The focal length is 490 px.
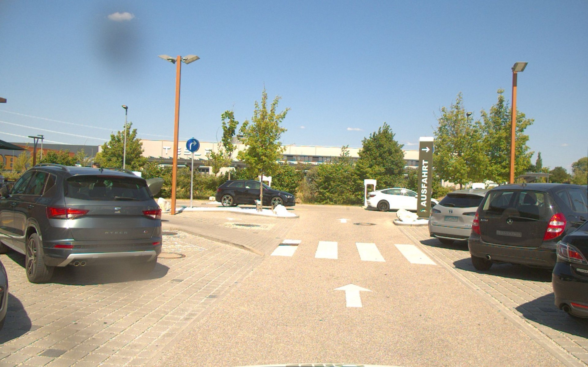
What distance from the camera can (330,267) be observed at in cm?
933

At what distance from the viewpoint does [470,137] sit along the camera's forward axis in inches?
784

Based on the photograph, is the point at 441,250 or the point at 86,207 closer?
the point at 86,207

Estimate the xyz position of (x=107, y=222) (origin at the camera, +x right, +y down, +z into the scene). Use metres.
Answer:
(-2.68, 0.56, 6.93)

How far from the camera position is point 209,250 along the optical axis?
433 inches

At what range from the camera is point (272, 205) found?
21.7m

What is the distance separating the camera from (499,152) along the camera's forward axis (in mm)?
19959

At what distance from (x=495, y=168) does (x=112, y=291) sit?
55.6ft

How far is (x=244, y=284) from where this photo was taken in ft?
25.2

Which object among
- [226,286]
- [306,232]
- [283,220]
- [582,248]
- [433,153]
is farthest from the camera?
[433,153]

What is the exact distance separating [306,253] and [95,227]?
5.29m

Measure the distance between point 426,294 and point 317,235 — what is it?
308 inches

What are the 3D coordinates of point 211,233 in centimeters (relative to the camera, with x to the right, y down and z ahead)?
(-236, 137, 1337)

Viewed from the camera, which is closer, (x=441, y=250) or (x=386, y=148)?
(x=441, y=250)

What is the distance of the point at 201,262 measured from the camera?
9452 mm

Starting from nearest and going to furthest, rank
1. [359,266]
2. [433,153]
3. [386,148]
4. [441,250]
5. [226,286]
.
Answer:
1. [226,286]
2. [359,266]
3. [441,250]
4. [433,153]
5. [386,148]

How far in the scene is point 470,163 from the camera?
66.4ft

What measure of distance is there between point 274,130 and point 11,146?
12440mm

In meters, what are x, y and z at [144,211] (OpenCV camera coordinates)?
(-2.27, 0.44, 7.28)

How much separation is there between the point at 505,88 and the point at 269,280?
1677cm

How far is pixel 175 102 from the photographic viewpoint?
1905 cm

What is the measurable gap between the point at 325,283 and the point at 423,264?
277 centimetres

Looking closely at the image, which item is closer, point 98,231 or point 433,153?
point 98,231
